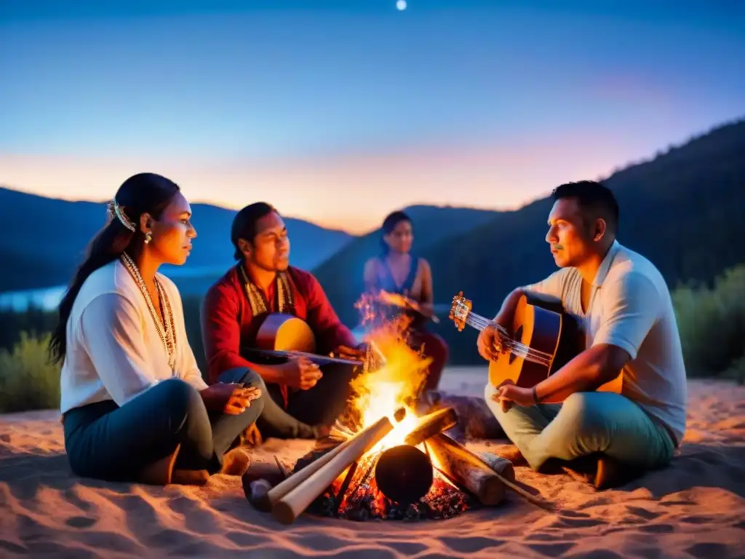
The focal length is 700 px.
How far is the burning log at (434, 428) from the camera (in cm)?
389.8
